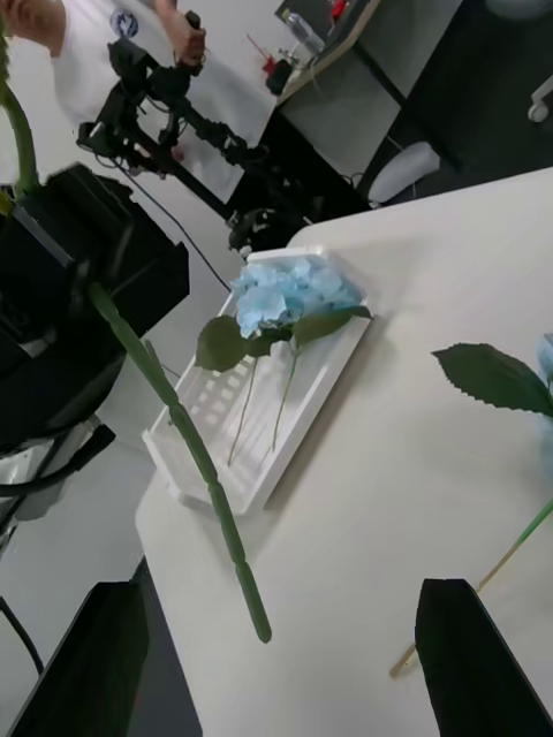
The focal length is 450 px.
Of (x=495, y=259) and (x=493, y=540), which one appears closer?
(x=493, y=540)

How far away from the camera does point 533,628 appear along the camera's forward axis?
29.6 centimetres

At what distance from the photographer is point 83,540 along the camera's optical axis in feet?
7.586

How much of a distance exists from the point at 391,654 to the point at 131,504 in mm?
2244

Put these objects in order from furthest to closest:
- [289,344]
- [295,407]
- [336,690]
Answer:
[289,344] > [295,407] > [336,690]

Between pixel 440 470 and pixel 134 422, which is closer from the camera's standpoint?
pixel 440 470

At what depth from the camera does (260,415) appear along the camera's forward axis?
2.322 ft

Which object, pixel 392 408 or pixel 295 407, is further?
pixel 295 407

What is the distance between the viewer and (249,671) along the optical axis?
475mm

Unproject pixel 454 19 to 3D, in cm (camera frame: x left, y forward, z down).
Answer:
(-110.6, 269.6, -211.6)

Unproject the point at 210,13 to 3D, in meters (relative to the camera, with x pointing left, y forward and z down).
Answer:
(0.283, 2.102, -1.678)

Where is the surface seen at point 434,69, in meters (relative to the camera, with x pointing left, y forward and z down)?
(-0.949, 2.588, -1.739)

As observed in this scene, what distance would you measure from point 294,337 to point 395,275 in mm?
166

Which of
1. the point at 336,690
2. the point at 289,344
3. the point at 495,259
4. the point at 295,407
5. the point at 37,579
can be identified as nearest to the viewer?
the point at 336,690

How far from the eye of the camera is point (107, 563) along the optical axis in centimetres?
241.1

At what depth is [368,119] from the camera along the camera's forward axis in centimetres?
255.6

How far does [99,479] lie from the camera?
226.8cm

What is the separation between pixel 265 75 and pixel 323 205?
1.633 meters

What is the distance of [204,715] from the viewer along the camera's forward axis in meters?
0.498

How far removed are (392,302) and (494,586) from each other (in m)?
0.367

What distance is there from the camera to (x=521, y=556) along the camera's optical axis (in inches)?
12.73

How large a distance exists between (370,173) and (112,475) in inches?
86.12

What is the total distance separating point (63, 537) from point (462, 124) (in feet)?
9.103
